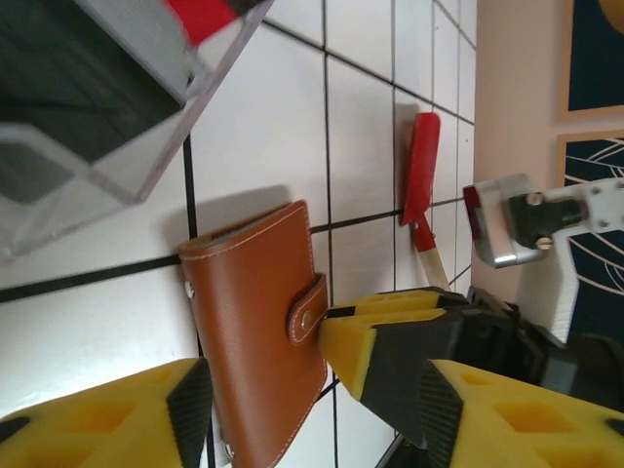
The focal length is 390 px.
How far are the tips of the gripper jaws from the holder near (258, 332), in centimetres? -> 6.5
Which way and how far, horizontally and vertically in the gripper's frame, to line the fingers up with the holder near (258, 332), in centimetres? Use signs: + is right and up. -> -2.2, -3.1
